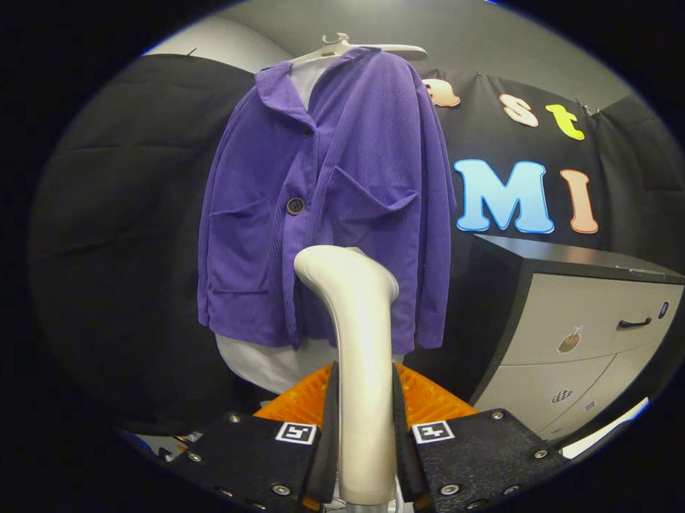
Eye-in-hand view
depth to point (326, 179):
24cm
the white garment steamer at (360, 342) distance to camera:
12cm
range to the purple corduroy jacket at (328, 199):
25cm
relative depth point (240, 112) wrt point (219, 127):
-49cm
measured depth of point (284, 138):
27cm
